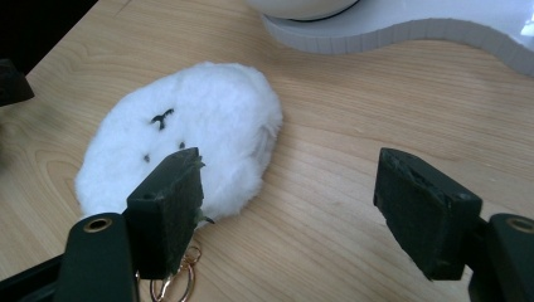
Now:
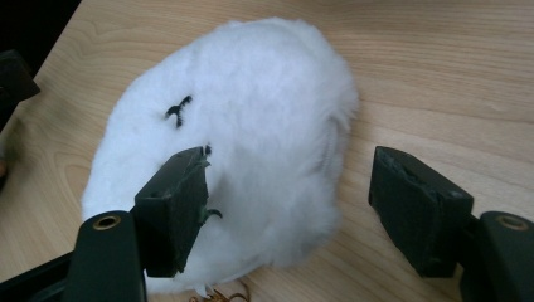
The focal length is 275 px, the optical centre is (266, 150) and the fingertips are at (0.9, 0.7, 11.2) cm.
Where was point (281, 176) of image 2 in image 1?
[228, 157]
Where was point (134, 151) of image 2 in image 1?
[124, 145]
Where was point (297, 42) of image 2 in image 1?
[248, 80]
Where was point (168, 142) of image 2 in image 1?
[152, 139]
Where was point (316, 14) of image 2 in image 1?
[265, 64]
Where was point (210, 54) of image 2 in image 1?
[190, 82]
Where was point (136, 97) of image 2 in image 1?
[129, 107]
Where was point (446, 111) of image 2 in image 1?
[334, 131]
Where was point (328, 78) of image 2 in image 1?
[263, 103]
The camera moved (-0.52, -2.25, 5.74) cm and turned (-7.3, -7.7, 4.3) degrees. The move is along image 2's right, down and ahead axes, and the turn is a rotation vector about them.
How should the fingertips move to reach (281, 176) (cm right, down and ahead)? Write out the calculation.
Same point in image 1: (228, 157)
Lens distortion: small
Without the rotation = (228, 157) rotated by (7.3, 7.7, -4.3) degrees = (264, 123)
Parallax in y = 123 - 176 = -53 px
Pixels from centre = 123 - 150 = -27 px
Depth = (focal length * move down - pixels from centre * move ahead) / parallax = (275 * (-2.25) - (-27) * 5.74) / (-53) = (-618.75 - (-154.98)) / (-53) = -463.77 / (-53) = 8.8 cm
Right of the camera = (x - centre x) * depth / focal length = (281 - 266) * 8.8 / 275 = 0.5 cm
Down from the camera = (y - centre y) * depth / focal length = (176 - 150) * 8.8 / 275 = 0.8 cm
Offset = (right, down, depth) - fingertips = (0.5, 0.8, 8.8) - (0.9, 0.7, 11.2) = (-0.4, 0.1, -2.4) cm
Between the fingers? yes
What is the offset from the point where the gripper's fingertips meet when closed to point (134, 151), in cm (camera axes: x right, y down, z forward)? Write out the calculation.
Same point in image 1: (124, 145)
Lens distortion: small
Without the rotation = (124, 145) rotated by (7.3, 7.7, -4.3) degrees = (166, 120)
Parallax in x = 166 - 134 = 32 px
Pixels from centre = 166 - 266 = -100 px
Depth = (focal length * move right - pixels from centre * move ahead) / parallax = (275 * (-0.52) - (-100) * 5.74) / 32 = (-143 - (-574)) / 32 = 431 / 32 = 13.5 cm
Right of the camera = (x - centre x) * depth / focal length = (134 - 266) * 13.5 / 275 = -6.5 cm
Down from the camera = (y - centre y) * depth / focal length = (151 - 150) * 13.5 / 275 = 0.0 cm
Offset = (right, down, depth) - fingertips = (-6.5, 0.0, 13.5) - (0.9, 0.7, 11.2) = (-7.4, -0.7, 2.3) cm
Between the fingers? no
